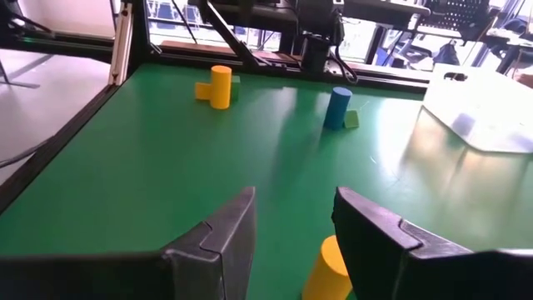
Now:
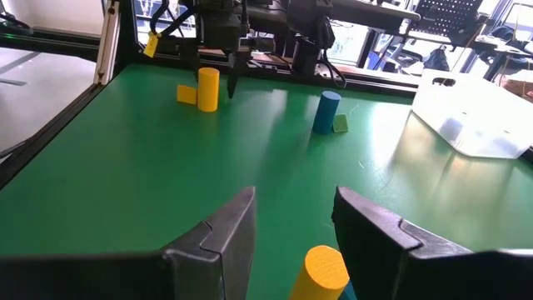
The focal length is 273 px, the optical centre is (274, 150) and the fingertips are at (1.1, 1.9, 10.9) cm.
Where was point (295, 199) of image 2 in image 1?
[307, 194]
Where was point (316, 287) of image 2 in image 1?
[334, 275]
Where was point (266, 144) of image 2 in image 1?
[277, 141]
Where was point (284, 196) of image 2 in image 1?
[296, 191]
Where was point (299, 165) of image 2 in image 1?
[311, 161]
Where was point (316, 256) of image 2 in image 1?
[333, 245]
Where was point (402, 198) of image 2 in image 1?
[415, 193]
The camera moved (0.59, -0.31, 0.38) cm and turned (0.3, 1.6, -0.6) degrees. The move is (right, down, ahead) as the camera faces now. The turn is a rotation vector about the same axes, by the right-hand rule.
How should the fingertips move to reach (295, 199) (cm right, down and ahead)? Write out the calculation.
Match in image 1: (307, 194)
Lens distortion: small
Without the rotation = (307, 194) rotated by (-0.3, -1.6, 0.6) degrees = (299, 196)
Shift in x = 299 - 295 = 4 px, too small to triangulate
Depth by eye ≈ 29.9 cm
Right of the camera = (x - centre x) · depth / focal length = (295 - 274) · 29.9 / 273 = 2.3 cm
Down from the camera = (y - centre y) · depth / focal length = (199 - 150) · 29.9 / 273 = 5.4 cm
Offset = (right, down, depth) - fingertips = (2.3, 5.4, 29.9) - (1.1, 1.9, 10.9) = (1.2, 3.5, 19.0) cm
Between the fingers? no
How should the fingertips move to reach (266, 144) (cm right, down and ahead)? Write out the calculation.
Match in image 1: (277, 141)
Lens distortion: small
Without the rotation = (277, 141) rotated by (-0.3, -1.6, 0.6) degrees = (269, 142)
Shift in x = 269 - 266 = 3 px, too small to triangulate
Depth by eye ≈ 37.6 cm
Right of the camera = (x - centre x) · depth / focal length = (266 - 274) · 37.6 / 273 = -1.1 cm
Down from the camera = (y - centre y) · depth / focal length = (144 - 150) · 37.6 / 273 = -0.8 cm
Offset = (right, down, depth) - fingertips = (-1.1, -0.8, 37.6) - (1.1, 1.9, 10.9) = (-2.2, -2.7, 26.7) cm
Between the fingers? no
